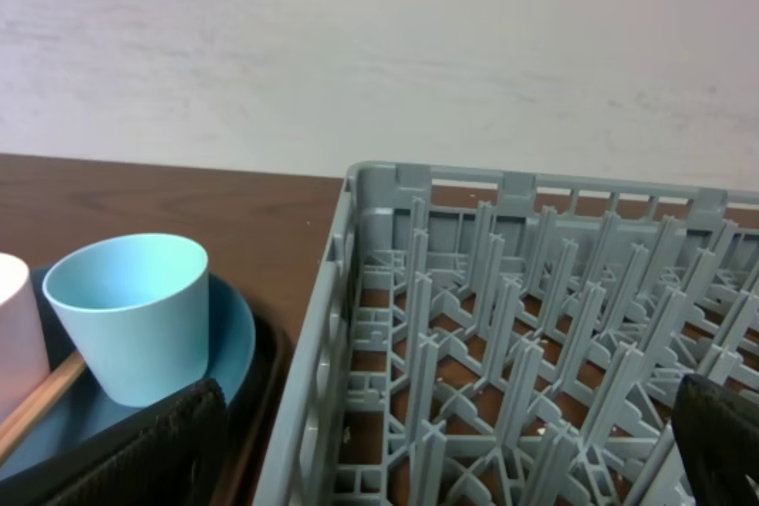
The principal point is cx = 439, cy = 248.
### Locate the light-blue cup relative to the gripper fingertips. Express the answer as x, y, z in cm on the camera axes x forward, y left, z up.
(18.3, 19.0, 0.9)

